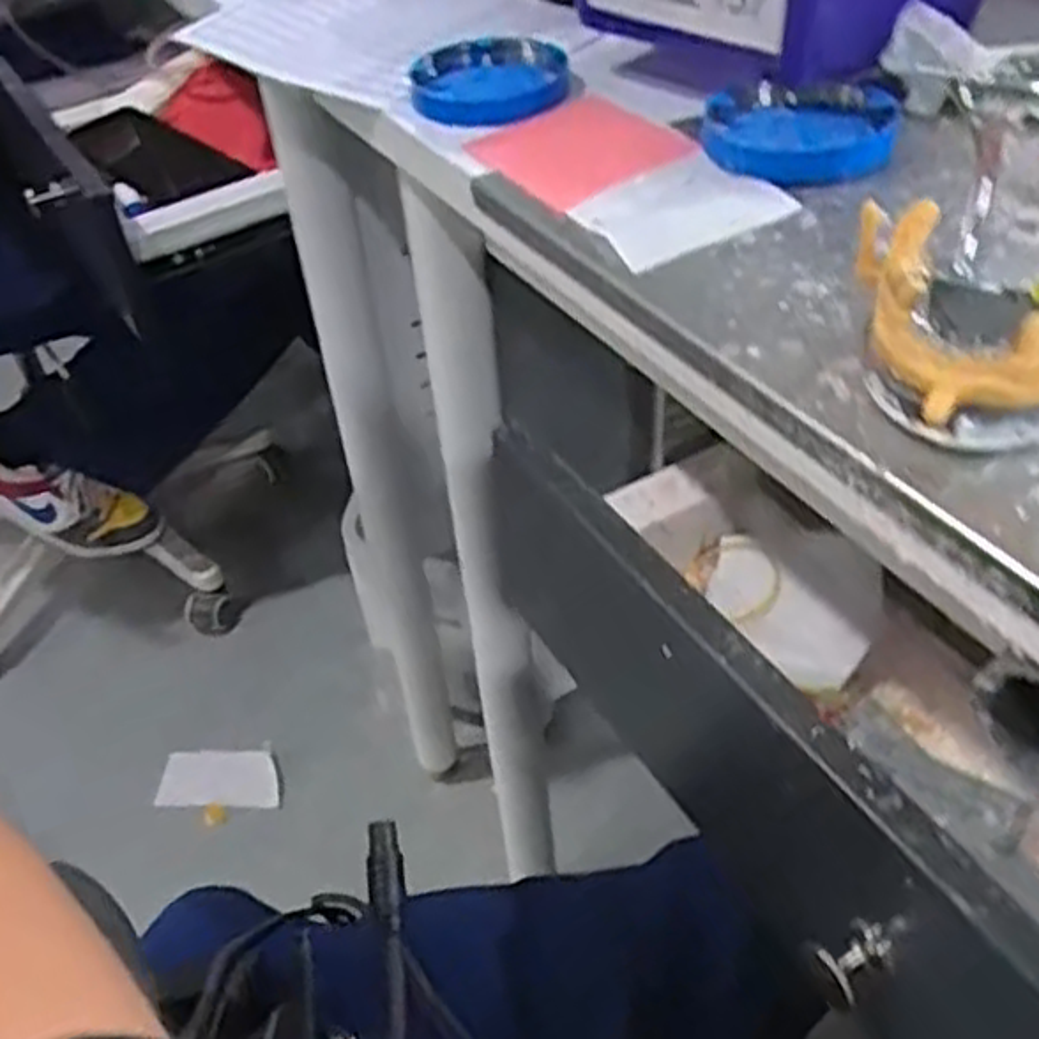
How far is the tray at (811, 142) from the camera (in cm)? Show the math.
Edges: (699, 131), (896, 137)
Actual size ≈ 8.2 cm
Size in the image = √((896 - 699)² + (137 - 131)²) = 197 px
Focal length ≈ 1090 px
Depth = focal length × actual size / size in the image = 1090 × 8.2 / 197 = 45.4 cm
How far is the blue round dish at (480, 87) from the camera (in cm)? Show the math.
Edges: (410, 86), (570, 78)
Actual size ≈ 7.9 cm
Size in the image = √((570 - 410)² + (86 - 78)²) = 160 px
Depth = focal length × actual size / size in the image = 1090 × 7.9 / 160 = 53.8 cm
